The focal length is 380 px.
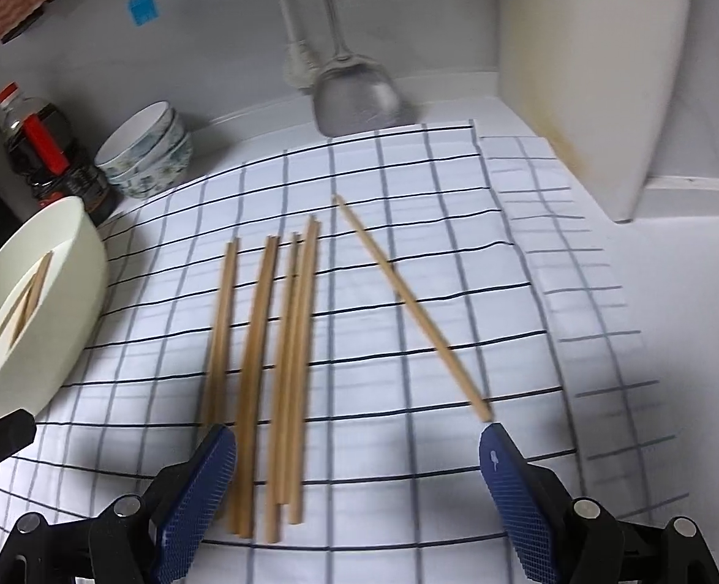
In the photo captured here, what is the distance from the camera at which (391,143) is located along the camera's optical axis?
1.166ft

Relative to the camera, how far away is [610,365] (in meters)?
0.20

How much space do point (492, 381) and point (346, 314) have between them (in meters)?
0.11

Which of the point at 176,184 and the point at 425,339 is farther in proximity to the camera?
the point at 176,184

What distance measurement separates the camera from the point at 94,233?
12.83 inches

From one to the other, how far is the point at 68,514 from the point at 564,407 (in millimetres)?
370

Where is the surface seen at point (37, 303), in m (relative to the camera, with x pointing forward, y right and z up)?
(0.327, -0.383, 0.002)

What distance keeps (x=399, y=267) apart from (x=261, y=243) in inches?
5.04

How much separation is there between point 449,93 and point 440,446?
0.44m

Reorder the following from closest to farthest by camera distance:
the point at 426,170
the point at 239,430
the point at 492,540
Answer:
the point at 492,540, the point at 239,430, the point at 426,170

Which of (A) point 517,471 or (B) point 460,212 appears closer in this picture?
(A) point 517,471

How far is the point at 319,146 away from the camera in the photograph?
1.206 ft

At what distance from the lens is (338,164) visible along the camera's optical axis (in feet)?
1.18

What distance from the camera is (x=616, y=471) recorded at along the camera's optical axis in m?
0.16

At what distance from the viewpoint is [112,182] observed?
379mm

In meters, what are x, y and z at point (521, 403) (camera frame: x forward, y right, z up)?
(0.200, 0.095, -0.063)

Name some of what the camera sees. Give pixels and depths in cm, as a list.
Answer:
- white oval basin (74, 290): 26.9 cm
- white checked cloth (417, 363): 23.0 cm

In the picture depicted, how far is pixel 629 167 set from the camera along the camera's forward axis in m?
0.24
